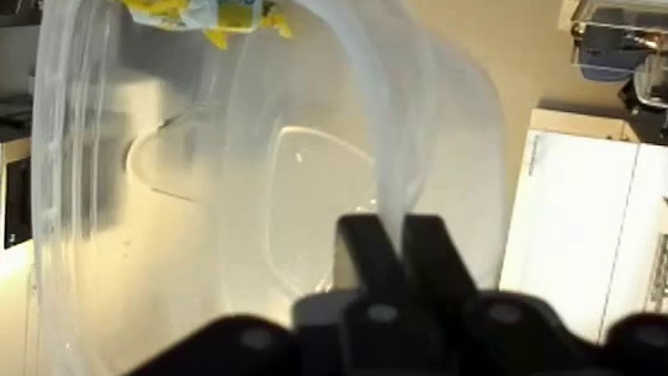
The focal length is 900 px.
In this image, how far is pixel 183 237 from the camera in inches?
9.81

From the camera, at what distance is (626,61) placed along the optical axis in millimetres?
2524

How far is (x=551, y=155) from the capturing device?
358.4cm

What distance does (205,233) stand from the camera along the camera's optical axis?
0.25 metres

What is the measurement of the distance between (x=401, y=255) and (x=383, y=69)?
0.04m

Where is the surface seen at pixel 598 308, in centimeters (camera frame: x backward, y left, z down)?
(-354.8, -98.7, 45.8)

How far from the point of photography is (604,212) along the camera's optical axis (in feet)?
11.51

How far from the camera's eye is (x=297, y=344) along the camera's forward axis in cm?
12.5

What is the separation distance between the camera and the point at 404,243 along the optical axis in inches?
6.24

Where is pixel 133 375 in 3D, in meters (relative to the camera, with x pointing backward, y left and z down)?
(-0.110, 0.025, 0.023)

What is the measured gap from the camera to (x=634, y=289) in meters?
3.48

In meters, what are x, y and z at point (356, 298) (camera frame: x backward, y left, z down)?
(-0.136, -0.003, 0.017)

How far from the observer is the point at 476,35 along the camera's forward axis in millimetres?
3990
